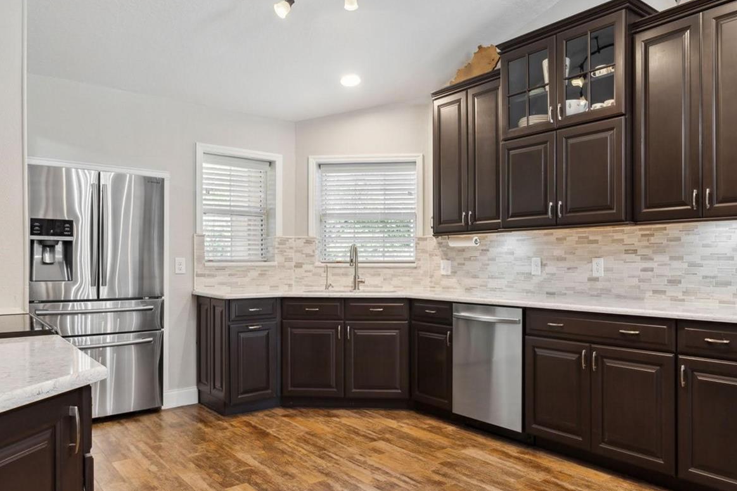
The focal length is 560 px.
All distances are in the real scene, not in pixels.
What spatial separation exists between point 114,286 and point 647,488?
12.1 ft

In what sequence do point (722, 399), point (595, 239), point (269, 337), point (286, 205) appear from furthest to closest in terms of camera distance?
point (286, 205), point (269, 337), point (595, 239), point (722, 399)

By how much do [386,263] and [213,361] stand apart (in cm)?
162

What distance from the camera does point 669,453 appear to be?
265 centimetres

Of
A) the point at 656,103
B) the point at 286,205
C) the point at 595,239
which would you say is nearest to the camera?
the point at 656,103

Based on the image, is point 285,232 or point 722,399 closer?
point 722,399

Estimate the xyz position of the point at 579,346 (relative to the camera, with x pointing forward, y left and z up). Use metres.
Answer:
(3.07, -1.18, -0.56)

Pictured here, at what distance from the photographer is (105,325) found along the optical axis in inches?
164

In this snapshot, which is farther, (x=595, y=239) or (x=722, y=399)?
(x=595, y=239)

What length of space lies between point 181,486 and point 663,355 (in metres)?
2.51

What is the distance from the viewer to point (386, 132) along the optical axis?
4.97 metres

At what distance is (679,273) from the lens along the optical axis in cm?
314

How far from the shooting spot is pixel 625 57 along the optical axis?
3.09 metres

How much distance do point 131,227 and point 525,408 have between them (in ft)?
10.1

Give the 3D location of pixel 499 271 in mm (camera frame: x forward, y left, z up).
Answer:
(4217, -994, -198)

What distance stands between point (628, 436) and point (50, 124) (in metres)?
4.21

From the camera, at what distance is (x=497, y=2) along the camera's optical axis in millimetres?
3744

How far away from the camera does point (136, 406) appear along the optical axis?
4262 mm

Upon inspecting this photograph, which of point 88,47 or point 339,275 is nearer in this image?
point 88,47

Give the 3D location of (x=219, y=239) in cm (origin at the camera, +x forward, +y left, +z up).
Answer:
(492, 126, 5)

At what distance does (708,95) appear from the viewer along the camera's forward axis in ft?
9.12

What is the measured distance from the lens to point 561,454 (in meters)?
3.21

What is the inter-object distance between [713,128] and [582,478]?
1920 millimetres
